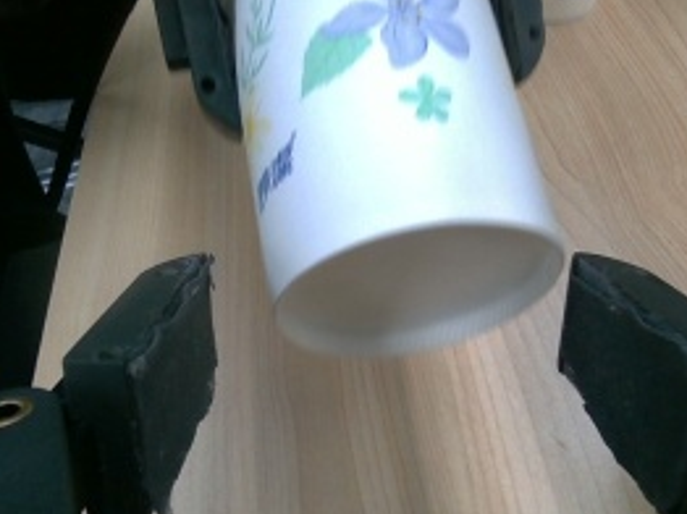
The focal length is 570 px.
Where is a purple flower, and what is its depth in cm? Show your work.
Location: (418, 17)
Edge pixels: (362, 0), (467, 48)
Span in pixels = √((467 - 362)² + (48 - 0)²) = 115 px
Physical span ≈ 2.0 cm
Depth = focal length × physical span / span in pixels = 570 × 2.0 / 115 = 9.9 cm
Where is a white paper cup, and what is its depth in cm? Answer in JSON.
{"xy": [410, 232], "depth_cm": 8.9}
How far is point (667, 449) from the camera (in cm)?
7.1
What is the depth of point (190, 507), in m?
0.20
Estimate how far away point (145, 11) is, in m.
0.43
